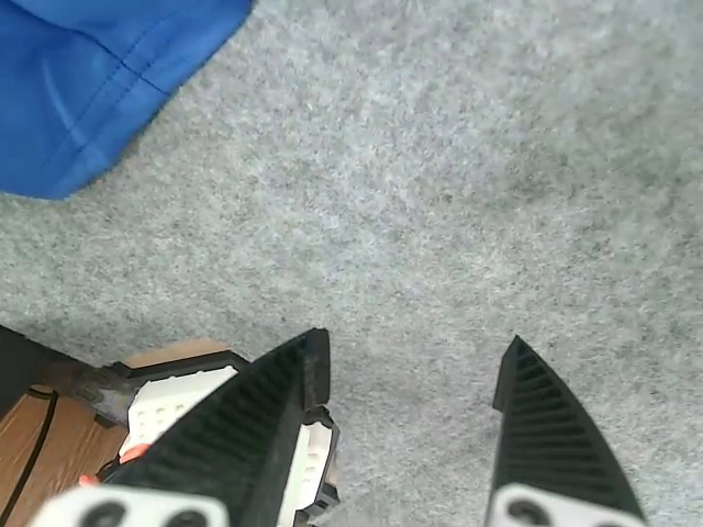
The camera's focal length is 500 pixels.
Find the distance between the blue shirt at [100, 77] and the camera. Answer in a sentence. The depth of the blue shirt at [100, 77] is 0.163 metres.
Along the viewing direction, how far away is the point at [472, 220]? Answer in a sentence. Relative to the camera, the point at [472, 220] sits at a depth of 0.189 metres.
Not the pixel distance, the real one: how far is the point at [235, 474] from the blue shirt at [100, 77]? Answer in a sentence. The estimated distance from the blue shirt at [100, 77] to the point at [235, 474] is 0.139 metres.
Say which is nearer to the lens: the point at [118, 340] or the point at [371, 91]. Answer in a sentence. Between the point at [118, 340] and the point at [371, 91], the one that comes first in depth is the point at [371, 91].
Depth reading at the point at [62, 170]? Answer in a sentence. Relative to the camera, the point at [62, 170] sits at a depth of 0.180 metres.
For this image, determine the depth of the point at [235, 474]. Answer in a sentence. The estimated depth of the point at [235, 474] from the camera is 0.083 metres.
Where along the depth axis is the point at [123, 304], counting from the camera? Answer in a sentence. The camera sees the point at [123, 304] at a depth of 0.223 metres.
